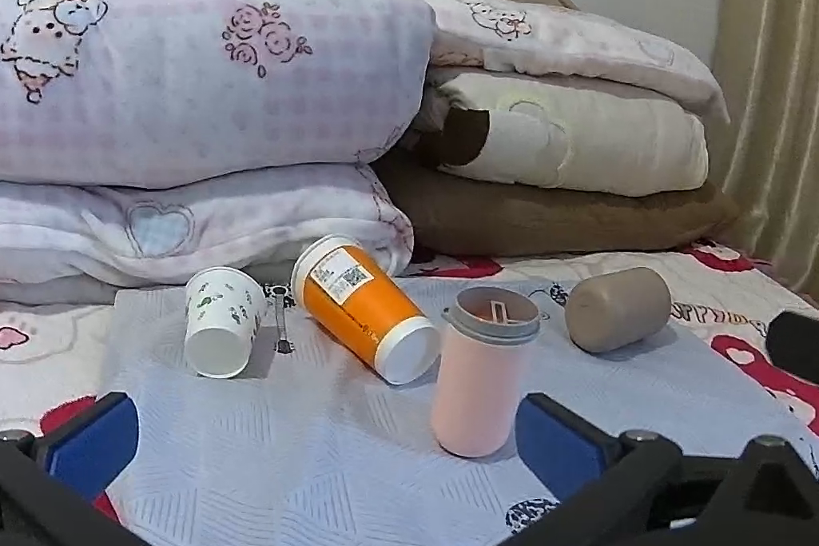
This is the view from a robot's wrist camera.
Q: If a detector's box slid from the pink cup at pixel x=493, y=323 onto the orange cup at pixel x=342, y=287 by mistake, did it slide left or right?
A: left
Q: Swiping on a touchscreen showing this image from the orange cup at pixel x=342, y=287 straight over to the pink cup at pixel x=493, y=323, would the swipe go left or right?
A: right
